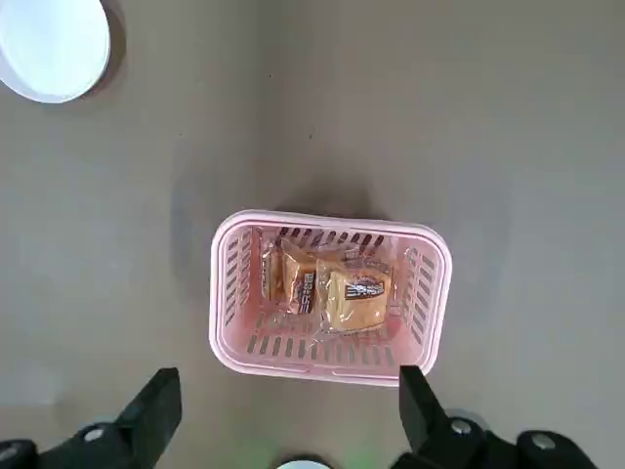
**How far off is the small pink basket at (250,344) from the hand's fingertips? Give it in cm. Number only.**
36.9

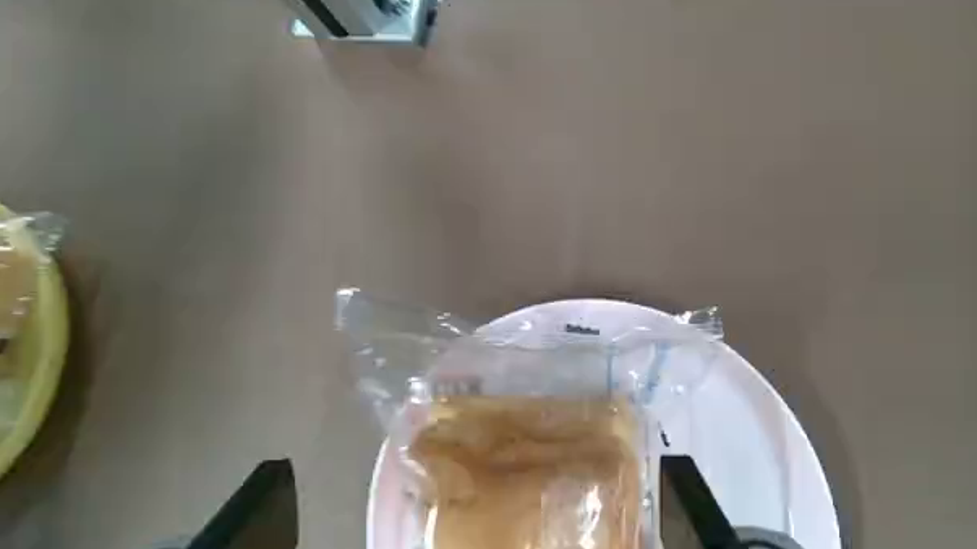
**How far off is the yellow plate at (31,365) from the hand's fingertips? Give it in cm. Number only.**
29.8

